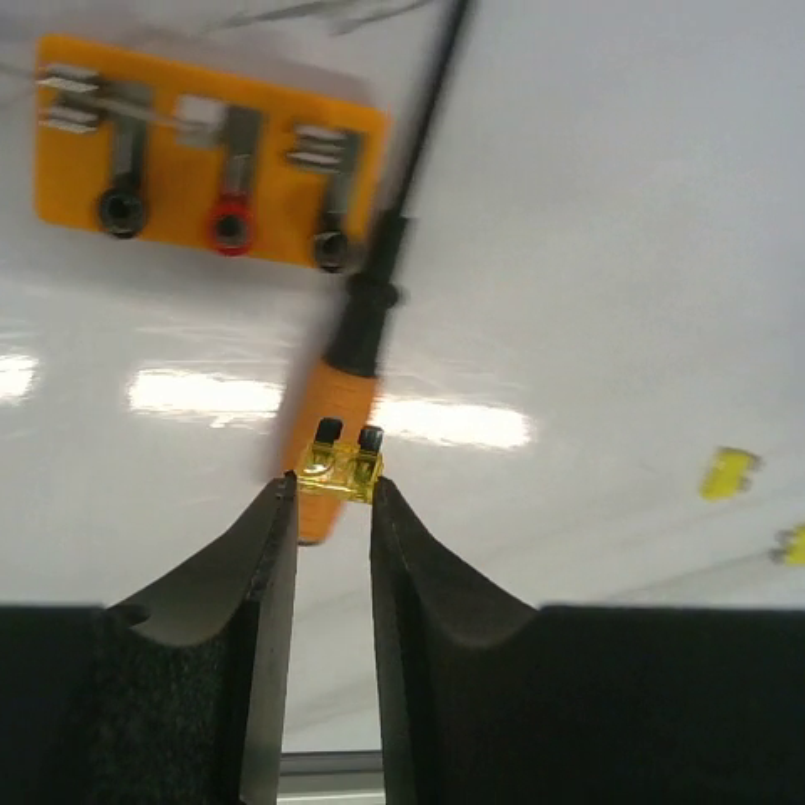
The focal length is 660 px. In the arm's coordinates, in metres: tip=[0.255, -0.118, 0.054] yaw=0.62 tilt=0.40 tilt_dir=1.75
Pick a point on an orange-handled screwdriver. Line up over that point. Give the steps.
Orange-handled screwdriver: at (342, 384)
Where the gripper would land: (282, 385)
Gap right in the picture: about 0.014 m
Gap up in the picture: about 0.008 m
Picture right, in the arm's axes = (cos(yaw), sin(yaw)) = (cos(0.62), sin(0.62)) = (0.814, 0.581)
Picture up, in the arm's axes = (-sin(yaw), cos(yaw)) = (-0.581, 0.814)
Move = gap right * picture right + gap up * picture up = 0.014 * (0.814, 0.581) + 0.008 * (-0.581, 0.814) = (0.007, 0.015) m
New position = tip + move = (0.255, -0.118) + (0.007, 0.015) = (0.262, -0.103) m
Length of the move = sqrt(0.007^2 + 0.015^2) = 0.017 m
Lined up before the move (within 0.02 m)? 0.017 < 0.02, so yes
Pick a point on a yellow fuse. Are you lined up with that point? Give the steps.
Yellow fuse: at (727, 478)
Where the gripper would land: (282, 385)
Gap right in the picture: about 0.163 m
Gap up in the picture: about -0.054 m
Picture right, in the arm's axes = (cos(yaw), sin(yaw)) = (cos(0.62), sin(0.62)) = (0.814, 0.581)
Picture up, in the arm's axes = (-sin(yaw), cos(yaw)) = (-0.581, 0.814)
Move = gap right * picture right + gap up * picture up = 0.163 * (0.814, 0.581) + (-0.054) * (-0.581, 0.814) = (0.164, 0.051) m
New position = tip + move = (0.255, -0.118) + (0.164, 0.051) = (0.419, -0.067) m
Length of the move = sqrt(0.164^2 + 0.051^2) = 0.172 m
Lined up (within 0.02 m)? 0.172 >= 0.02, so no
